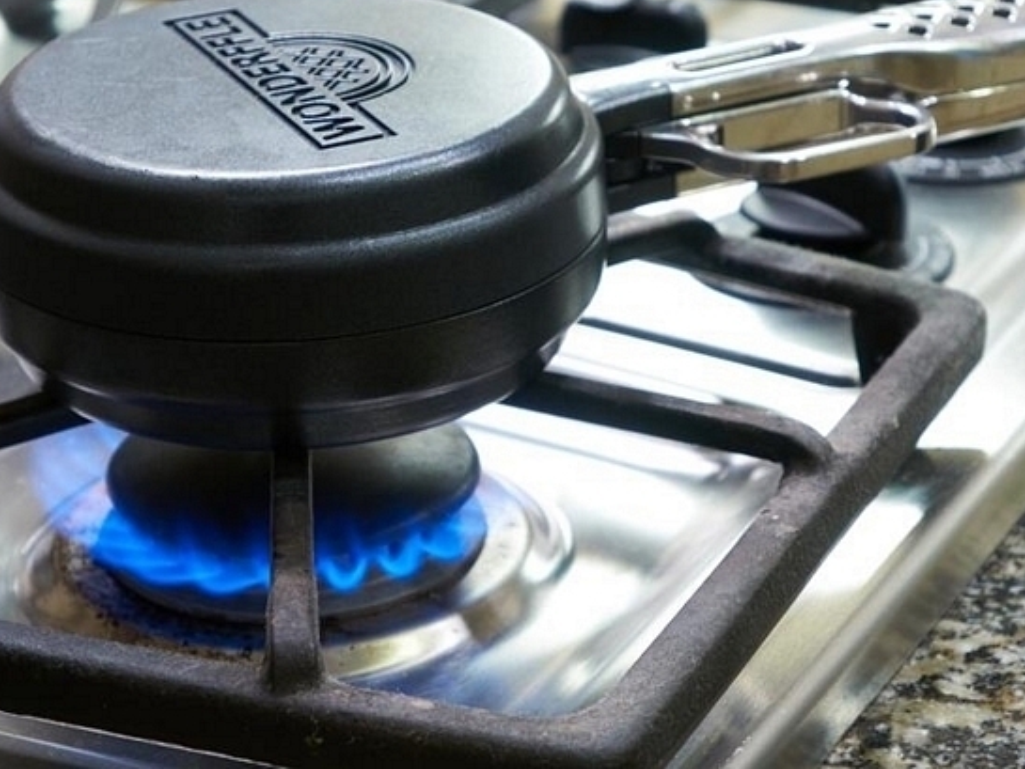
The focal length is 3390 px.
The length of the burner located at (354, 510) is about 0.118 meters.
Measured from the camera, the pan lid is 0.959 meters away.
